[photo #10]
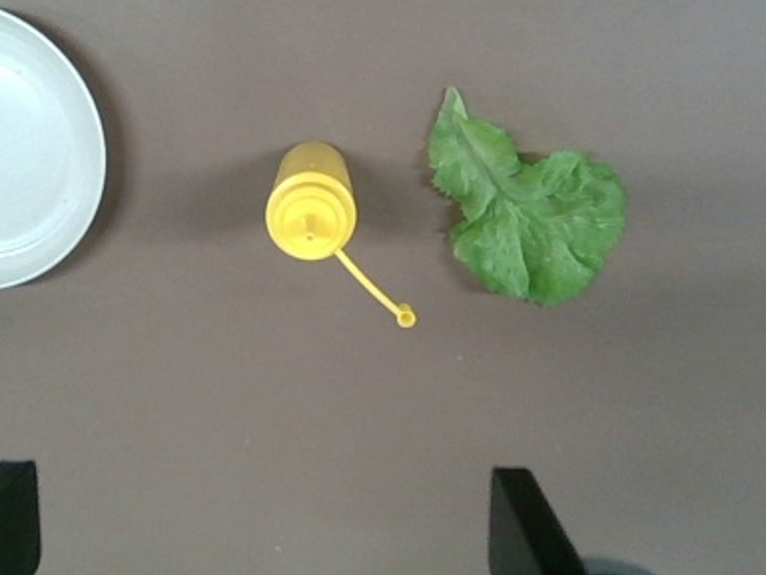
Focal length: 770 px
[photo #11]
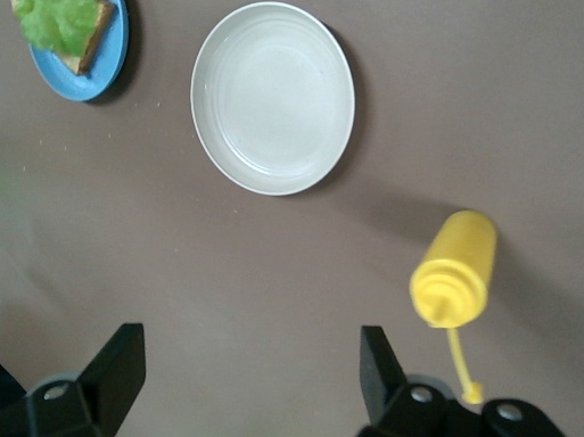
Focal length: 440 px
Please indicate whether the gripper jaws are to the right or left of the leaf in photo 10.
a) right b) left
b)
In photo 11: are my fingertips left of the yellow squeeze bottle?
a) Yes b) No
a)
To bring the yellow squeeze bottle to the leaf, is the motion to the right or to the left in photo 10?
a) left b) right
b)
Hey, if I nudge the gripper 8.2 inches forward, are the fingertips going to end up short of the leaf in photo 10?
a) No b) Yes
b)
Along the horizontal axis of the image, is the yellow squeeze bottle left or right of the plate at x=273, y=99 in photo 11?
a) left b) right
b)
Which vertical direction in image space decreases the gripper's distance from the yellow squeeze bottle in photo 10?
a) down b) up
b)
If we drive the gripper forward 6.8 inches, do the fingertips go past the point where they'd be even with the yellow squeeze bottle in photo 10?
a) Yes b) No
b)
